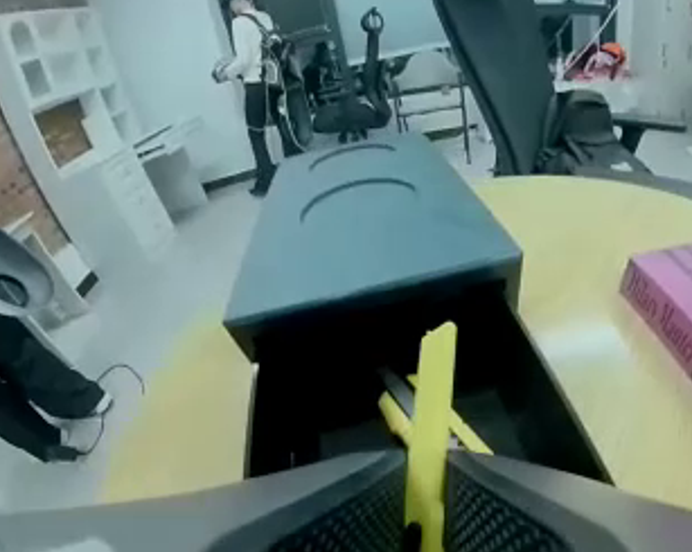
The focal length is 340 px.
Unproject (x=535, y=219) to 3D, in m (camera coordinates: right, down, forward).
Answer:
(0.175, -0.055, 0.284)

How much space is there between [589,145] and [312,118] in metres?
2.225

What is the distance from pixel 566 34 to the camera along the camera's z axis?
2.363 meters

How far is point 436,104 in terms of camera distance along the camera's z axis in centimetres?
251.8

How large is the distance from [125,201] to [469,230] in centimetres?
255.6

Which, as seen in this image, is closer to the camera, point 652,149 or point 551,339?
point 551,339

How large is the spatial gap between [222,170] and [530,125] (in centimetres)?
314.5

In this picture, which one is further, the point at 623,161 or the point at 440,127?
the point at 440,127

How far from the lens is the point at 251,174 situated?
3.267 m

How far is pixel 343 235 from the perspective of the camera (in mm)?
198

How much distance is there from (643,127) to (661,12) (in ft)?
7.628

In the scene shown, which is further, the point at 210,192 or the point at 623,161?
the point at 210,192

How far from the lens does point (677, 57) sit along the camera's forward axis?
1.623 meters

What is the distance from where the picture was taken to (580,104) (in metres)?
0.669

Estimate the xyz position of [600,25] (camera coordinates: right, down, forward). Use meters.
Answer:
(2.202, -2.387, 2.158)

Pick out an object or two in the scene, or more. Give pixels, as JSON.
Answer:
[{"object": "yellow utility knife", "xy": [427, 438]}]

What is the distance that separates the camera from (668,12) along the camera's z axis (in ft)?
4.747

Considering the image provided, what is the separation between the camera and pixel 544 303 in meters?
0.210
